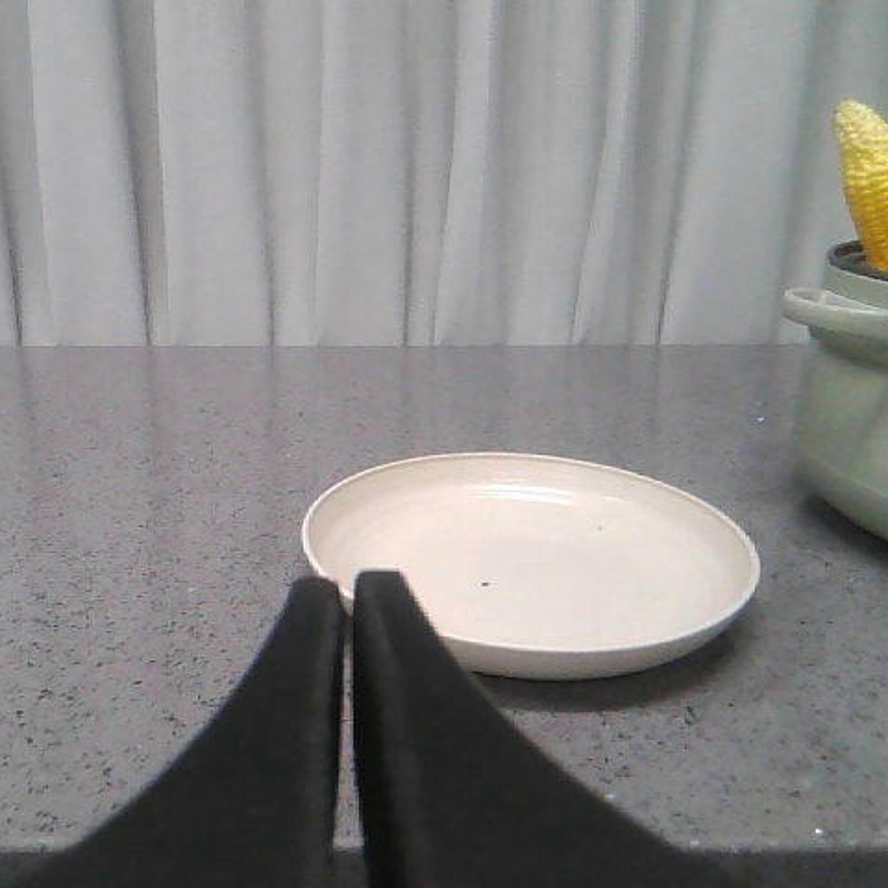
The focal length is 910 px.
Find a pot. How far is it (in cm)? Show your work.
Location: (875, 417)
Edges: (869, 265), (869, 528)
Size in the image = 528 - 265 = 263 px
Physical size ≈ 12.2 cm
Distance from the camera = focal length · physical size / size in the image = 910 · 12.2 / 263 = 42.2 cm
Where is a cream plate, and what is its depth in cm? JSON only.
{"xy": [552, 565], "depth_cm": 41.8}
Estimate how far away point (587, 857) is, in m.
0.060
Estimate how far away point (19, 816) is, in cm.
28.1
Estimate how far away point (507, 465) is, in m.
0.495
